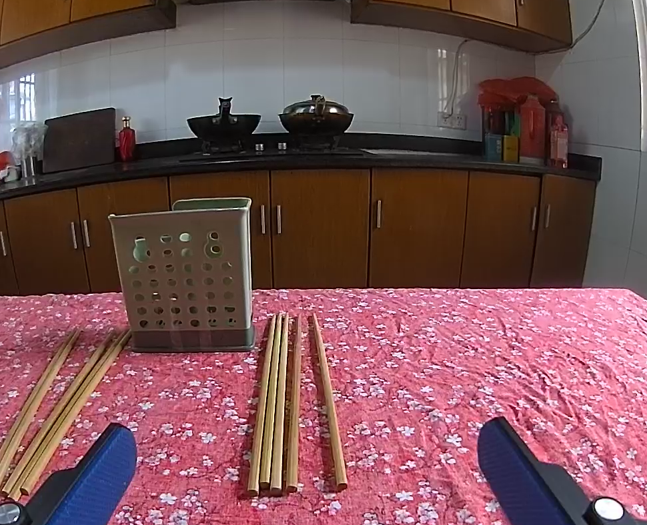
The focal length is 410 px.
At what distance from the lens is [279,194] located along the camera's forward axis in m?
1.52

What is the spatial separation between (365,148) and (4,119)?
206.0cm

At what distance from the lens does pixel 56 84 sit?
1.74m

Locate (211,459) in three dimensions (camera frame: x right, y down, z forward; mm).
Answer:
(-76, 133, 250)

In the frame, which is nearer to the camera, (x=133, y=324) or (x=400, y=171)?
(x=133, y=324)

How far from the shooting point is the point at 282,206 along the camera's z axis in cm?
153.7

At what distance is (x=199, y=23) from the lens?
1.78 meters

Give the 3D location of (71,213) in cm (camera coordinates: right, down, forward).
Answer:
(-98.7, -21.8, 140.5)

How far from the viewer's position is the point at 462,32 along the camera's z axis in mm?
1876

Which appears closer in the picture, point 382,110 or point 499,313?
point 499,313

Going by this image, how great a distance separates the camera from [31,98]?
5.658 ft

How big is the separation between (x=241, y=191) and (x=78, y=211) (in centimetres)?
66.0

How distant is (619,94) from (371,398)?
2000 mm

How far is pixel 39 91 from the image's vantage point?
172.6cm

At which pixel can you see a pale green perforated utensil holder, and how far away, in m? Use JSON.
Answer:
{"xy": [185, 280], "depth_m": 0.375}

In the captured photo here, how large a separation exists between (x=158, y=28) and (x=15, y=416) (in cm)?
205.8

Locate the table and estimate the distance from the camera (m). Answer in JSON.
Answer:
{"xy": [609, 406], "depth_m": 0.295}

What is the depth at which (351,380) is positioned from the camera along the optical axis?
35.4cm

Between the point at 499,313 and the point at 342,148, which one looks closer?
the point at 499,313
